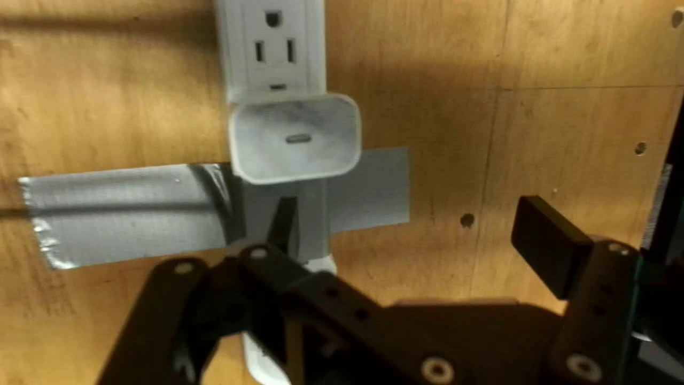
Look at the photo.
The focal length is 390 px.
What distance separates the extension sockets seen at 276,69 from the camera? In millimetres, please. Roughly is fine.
Depth: 164 mm.
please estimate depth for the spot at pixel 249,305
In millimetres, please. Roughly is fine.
Estimated at 115 mm.
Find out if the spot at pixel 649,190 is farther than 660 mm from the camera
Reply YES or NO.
NO.
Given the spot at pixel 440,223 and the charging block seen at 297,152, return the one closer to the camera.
Closer: the charging block seen at 297,152
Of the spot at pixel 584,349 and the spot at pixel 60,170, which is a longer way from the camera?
The spot at pixel 60,170 is more distant.
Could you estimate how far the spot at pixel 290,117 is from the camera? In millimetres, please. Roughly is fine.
Close to 134 mm.
